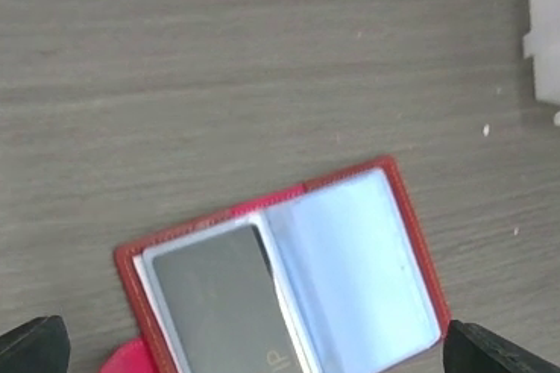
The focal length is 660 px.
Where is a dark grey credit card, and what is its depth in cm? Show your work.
Location: (214, 273)
Edge pixels: (181, 347), (285, 313)
Size in pixels = √((285 − 181)² + (347 − 313)²) = 109 px
True size ≈ 5.2 cm
Distance = focal length × true size ÷ size in pixels = 660 × 5.2 ÷ 109 = 31.5 cm
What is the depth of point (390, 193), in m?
0.343
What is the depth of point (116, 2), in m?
0.308
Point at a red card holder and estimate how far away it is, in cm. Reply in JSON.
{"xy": [143, 364], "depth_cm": 28.8}
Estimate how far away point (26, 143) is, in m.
0.284
